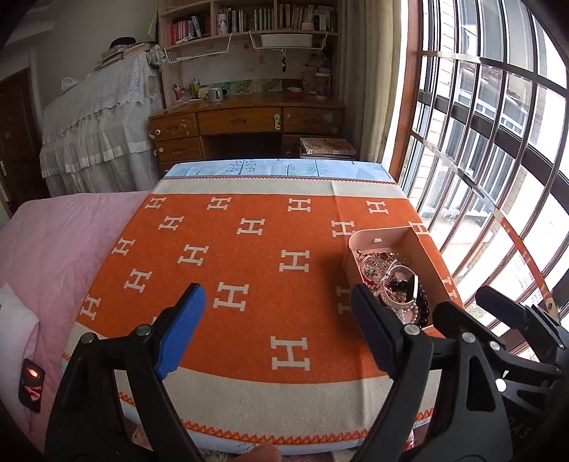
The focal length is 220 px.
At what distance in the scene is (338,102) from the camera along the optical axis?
1.15 m

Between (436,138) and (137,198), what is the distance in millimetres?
1255

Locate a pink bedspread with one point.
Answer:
(46, 242)

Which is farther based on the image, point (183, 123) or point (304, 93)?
point (304, 93)

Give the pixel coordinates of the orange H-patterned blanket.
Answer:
(249, 248)

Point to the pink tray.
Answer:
(420, 248)

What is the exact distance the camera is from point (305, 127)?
116.2cm

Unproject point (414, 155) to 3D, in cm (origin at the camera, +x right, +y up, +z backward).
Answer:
(69.4, 34.5, -91.1)

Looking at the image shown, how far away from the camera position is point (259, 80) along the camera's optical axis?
1433mm

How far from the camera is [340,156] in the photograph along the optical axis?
38.08 inches

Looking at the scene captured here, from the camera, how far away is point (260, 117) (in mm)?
1125

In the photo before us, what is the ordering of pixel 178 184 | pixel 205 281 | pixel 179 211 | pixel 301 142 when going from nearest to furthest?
pixel 205 281 < pixel 179 211 < pixel 178 184 < pixel 301 142

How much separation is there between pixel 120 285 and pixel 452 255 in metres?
1.07

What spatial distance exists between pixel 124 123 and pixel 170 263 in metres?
1.26

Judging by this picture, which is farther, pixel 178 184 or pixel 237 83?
pixel 237 83

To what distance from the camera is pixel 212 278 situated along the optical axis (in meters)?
0.32

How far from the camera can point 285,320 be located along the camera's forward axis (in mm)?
270

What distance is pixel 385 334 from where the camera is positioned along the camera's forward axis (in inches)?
2.73

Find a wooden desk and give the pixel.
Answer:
(245, 117)

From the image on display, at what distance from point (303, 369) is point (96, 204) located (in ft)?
3.15

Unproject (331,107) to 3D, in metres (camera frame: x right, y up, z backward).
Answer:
(0.307, 0.660, -1.091)
